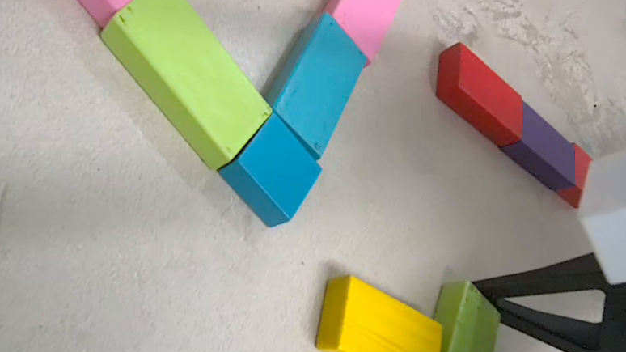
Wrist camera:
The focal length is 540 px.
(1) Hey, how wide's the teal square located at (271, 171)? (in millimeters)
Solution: 31
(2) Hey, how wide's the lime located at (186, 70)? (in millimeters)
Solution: 31
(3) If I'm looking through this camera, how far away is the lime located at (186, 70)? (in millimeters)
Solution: 188
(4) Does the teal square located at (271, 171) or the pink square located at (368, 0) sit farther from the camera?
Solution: pink square
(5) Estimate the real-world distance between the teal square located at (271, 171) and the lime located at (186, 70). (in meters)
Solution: 0.045
